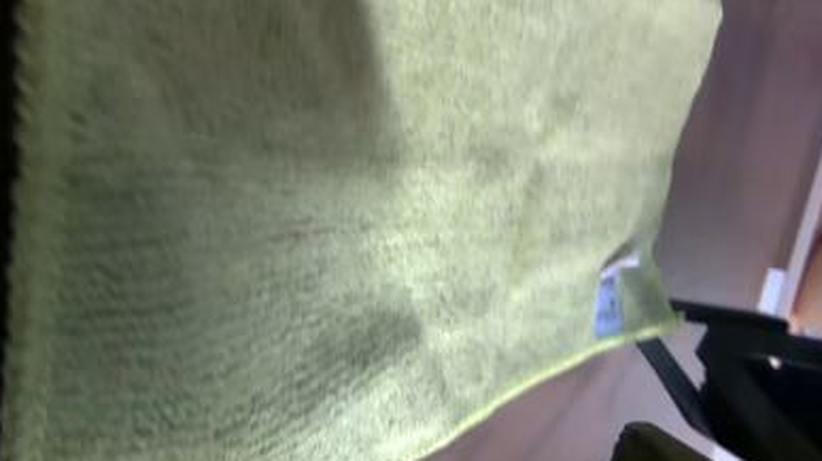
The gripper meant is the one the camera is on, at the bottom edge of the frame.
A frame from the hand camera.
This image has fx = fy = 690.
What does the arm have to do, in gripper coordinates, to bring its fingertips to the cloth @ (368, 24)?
right 9 mm; up 48 mm; forward 51 mm
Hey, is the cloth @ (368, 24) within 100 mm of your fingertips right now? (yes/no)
yes
